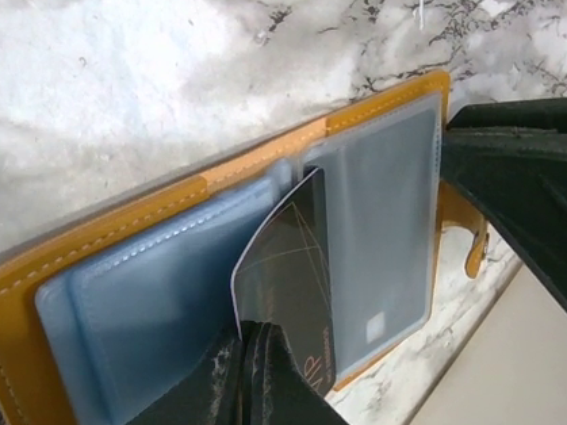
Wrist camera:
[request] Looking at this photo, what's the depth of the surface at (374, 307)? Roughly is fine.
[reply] 8 in.
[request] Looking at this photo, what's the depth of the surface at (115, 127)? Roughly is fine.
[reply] 5 in.
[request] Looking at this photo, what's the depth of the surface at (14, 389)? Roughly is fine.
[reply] 4 in.
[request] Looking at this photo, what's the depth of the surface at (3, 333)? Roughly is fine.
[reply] 4 in.
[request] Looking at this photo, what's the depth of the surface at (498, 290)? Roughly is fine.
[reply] 12 in.
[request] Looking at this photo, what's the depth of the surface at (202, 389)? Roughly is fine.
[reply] 4 in.
